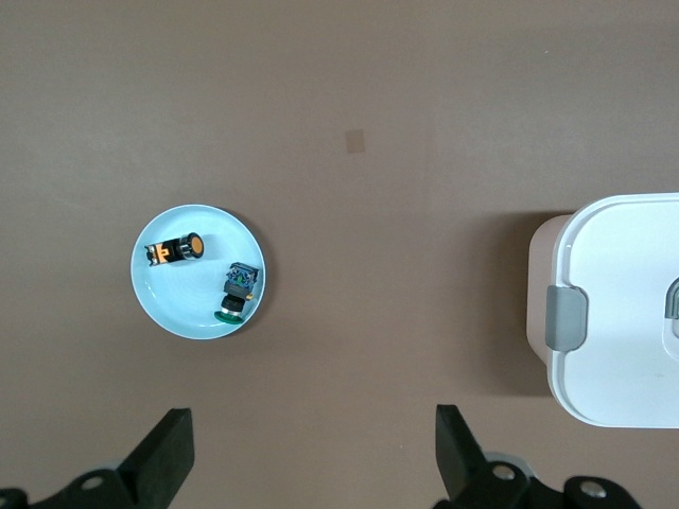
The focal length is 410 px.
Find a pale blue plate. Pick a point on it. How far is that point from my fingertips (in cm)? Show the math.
Where the fingertips would meet: at (317, 414), depth ≈ 16.4 cm
Pale blue plate: at (180, 294), depth ≈ 57.5 cm
Ahead = object depth − fingertip depth = 57.5 − 16.4 = 41.1 cm
Right of the fingertips ≈ -21.7 cm
Down from the fingertips ≈ -1.3 cm
Total distance = √(ahead² + right² + down²) = √(41.1² + (-21.7)² + (-1.3)²) = 46.5 cm
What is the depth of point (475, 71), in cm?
52.1
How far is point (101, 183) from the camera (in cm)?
56.3
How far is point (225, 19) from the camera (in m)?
0.527
